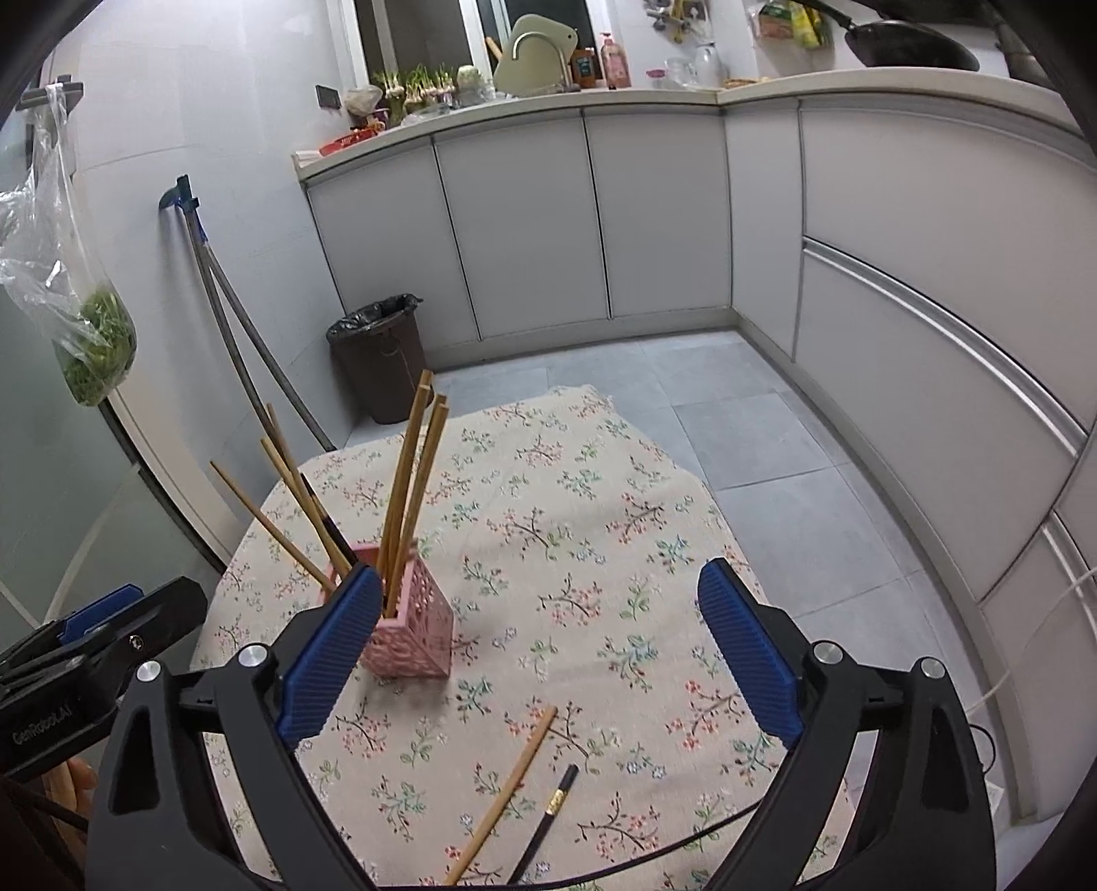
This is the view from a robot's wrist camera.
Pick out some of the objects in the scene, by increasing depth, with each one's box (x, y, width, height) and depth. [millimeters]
wooden chopstick: [385, 395, 64, 223]; 262 mm
pink plastic basket: [354, 543, 100, 135]; 272 mm
wooden chopstick: [376, 369, 57, 213]; 290 mm
wooden chopstick: [267, 403, 84, 175]; 294 mm
black trash can: [326, 294, 99, 130]; 995 mm

